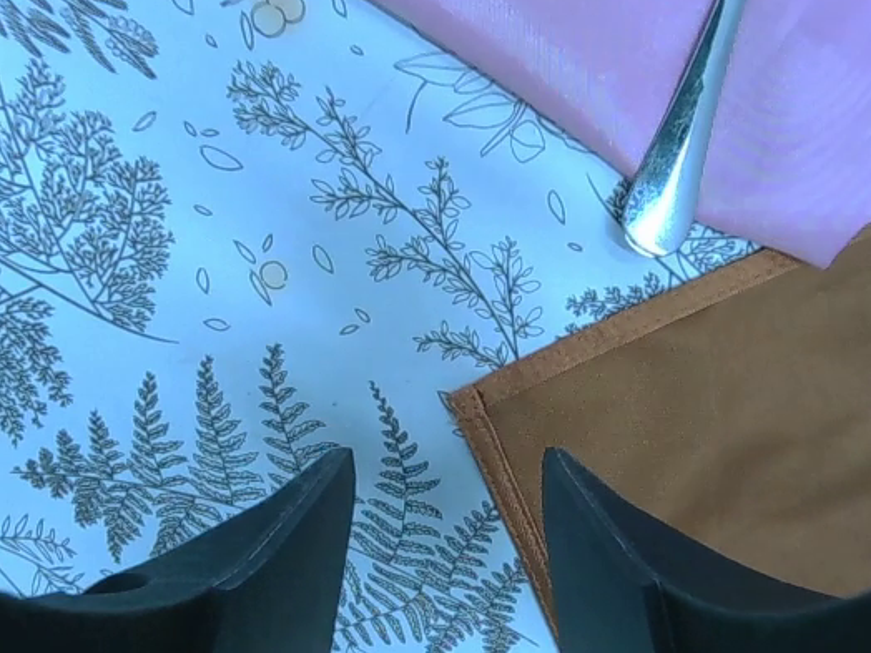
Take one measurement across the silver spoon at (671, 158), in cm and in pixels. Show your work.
Actual span ≈ 5.7 cm
Edge pixels: (648, 255), (708, 13)
Span in pixels = √((708 - 648)² + (255 - 13)²) = 249 px
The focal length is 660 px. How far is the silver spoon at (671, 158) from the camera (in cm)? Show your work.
Distance from the camera = focal length × actual span / span in pixels = 660 × 5.7 / 249 = 15.1 cm
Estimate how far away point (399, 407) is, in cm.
18.2
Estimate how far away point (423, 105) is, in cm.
16.2
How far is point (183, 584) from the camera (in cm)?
7.3
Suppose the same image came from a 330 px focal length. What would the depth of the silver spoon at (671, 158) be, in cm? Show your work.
Distance from the camera = focal length × actual span / span in pixels = 330 × 5.7 / 249 = 7.6 cm
